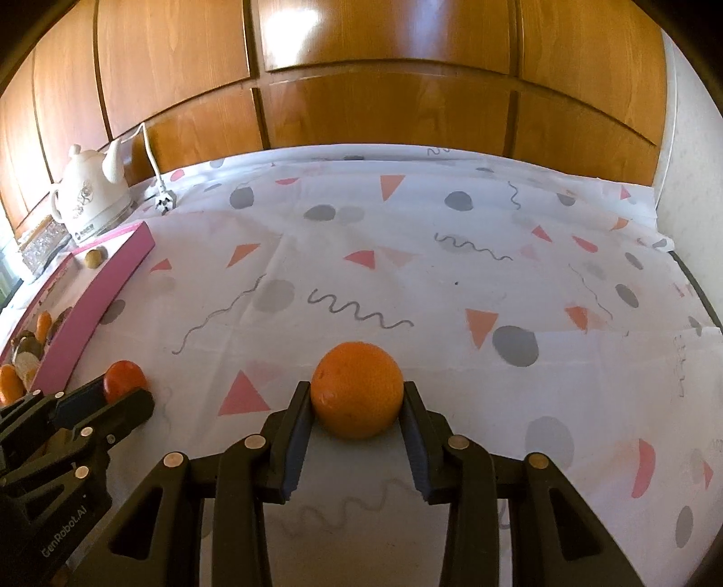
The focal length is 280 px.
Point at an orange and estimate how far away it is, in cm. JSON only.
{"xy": [356, 391], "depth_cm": 9.7}
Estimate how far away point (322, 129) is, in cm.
35.2
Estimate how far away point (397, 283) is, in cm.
18.1
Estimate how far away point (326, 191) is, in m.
0.26
